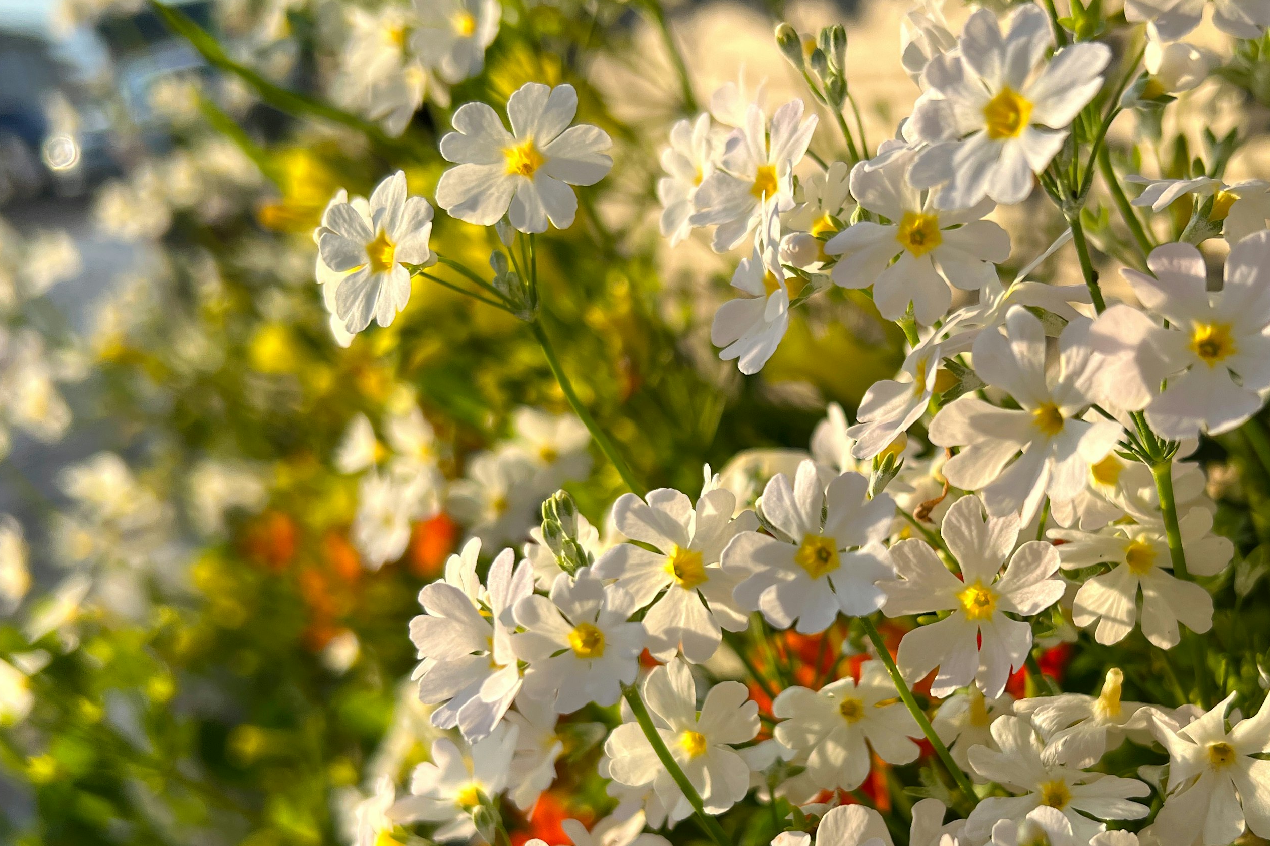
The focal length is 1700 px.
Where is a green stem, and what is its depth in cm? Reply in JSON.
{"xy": [918, 711], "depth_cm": 18.8}
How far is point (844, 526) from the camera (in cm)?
18.5
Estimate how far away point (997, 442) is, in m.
0.179
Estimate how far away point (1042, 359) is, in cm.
17.5
